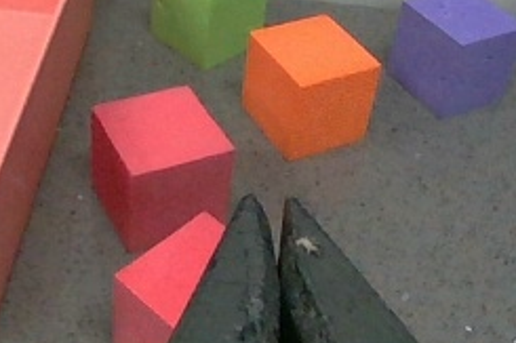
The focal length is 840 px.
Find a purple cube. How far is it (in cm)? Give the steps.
Location: (455, 51)
Opposite edges: (398, 32), (510, 73)
Apparent size = sqrt((510 - 398)**2 + (73 - 32)**2) = 119 px
True size ~ 8.0 cm
Distance from the camera = focal length * true size / apparent size = 840 * 8.0 / 119 = 56.5 cm
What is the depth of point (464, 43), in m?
0.539
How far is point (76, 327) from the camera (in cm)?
41.3
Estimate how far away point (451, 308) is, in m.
0.440
